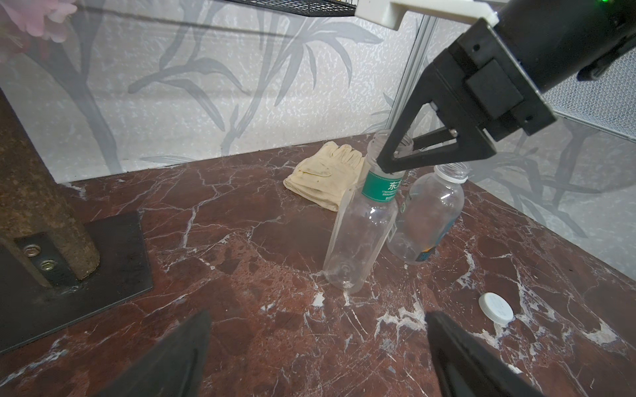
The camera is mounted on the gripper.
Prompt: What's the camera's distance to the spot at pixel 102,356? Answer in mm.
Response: Depth: 216 millimeters.

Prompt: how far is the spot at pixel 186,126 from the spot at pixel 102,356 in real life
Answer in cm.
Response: Close to 38 centimeters.

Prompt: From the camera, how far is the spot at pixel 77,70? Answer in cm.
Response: Depth: 34 centimeters.

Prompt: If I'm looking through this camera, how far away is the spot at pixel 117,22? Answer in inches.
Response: 13 inches from the camera.

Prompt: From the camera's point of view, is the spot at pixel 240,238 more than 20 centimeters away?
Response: yes

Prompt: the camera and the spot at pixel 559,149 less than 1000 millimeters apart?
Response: yes

